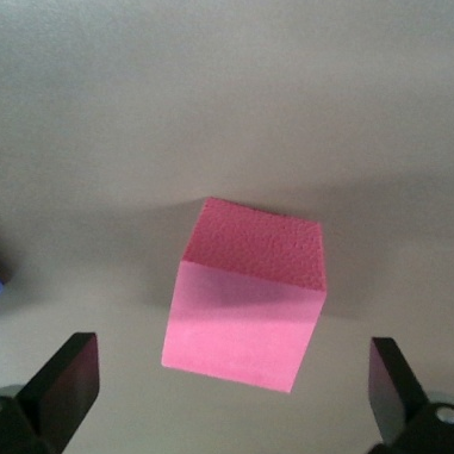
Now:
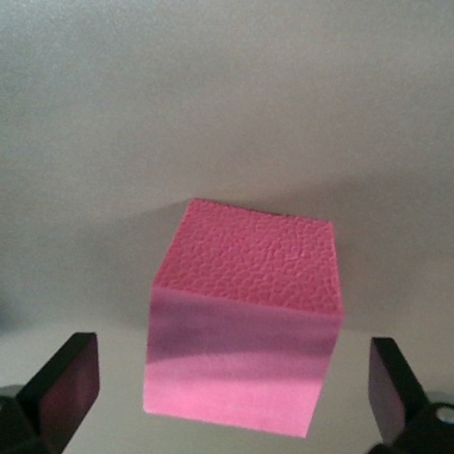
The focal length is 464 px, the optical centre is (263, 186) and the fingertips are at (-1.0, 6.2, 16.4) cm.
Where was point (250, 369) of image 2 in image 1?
[251, 333]
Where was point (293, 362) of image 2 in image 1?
[285, 329]
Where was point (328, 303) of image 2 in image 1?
[315, 282]
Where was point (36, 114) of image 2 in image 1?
[85, 120]
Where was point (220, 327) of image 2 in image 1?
[230, 297]
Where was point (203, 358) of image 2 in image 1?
[214, 322]
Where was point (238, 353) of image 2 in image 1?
[242, 319]
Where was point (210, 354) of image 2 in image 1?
[219, 319]
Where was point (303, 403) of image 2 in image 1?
[289, 363]
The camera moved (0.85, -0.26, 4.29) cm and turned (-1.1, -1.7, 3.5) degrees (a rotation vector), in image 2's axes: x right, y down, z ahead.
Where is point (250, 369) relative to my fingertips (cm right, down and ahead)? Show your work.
In image 1: (251, 333)
Lens distortion: small
With the camera's turn undone = (251, 333) rotated by (1.1, 1.7, -3.5) degrees = (273, 323)
Parallax in y = 323 - 369 = -46 px
Pixels from centre = 323 - 186 = 137 px
Depth = (focal length * move down - pixels from centre * move ahead) / parallax = (464 * (-0.26) - 137 * 4.29) / (-46) = (-120.64 - 587.73) / (-46) = -708.37 / (-46) = 15.4 cm
Right of the camera = (x - centre x) * depth / focal length = (250 - 263) * 15.4 / 464 = -0.4 cm
Down from the camera = (y - centre y) * depth / focal length = (369 - 186) * 15.4 / 464 = 6.1 cm
Offset = (right, down, depth) - fingertips = (-0.4, 6.1, 15.4) - (-1.0, 6.2, 16.4) = (0.6, -0.1, -1.0) cm
Would closing now pinch that exact spot? yes
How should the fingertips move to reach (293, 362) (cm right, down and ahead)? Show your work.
In image 1: (285, 329)
Lens distortion: small
With the camera's turn undone = (285, 329) rotated by (1.1, 1.7, -3.5) degrees = (307, 318)
Parallax in y = 318 - 362 = -44 px
Pixels from centre = 318 - 186 = 132 px
Depth = (focal length * move down - pixels from centre * move ahead) / parallax = (464 * (-0.26) - 132 * 4.29) / (-44) = (-120.64 - 566.28) / (-44) = -686.92 / (-44) = 15.6 cm
Right of the camera = (x - centre x) * depth / focal length = (293 - 263) * 15.6 / 464 = 1.0 cm
Down from the camera = (y - centre y) * depth / focal length = (362 - 186) * 15.6 / 464 = 5.9 cm
Offset = (right, down, depth) - fingertips = (1.0, 5.9, 15.6) - (-1.0, 6.2, 16.4) = (2.0, -0.3, -0.8) cm
Would closing now pinch that exact spot? maybe
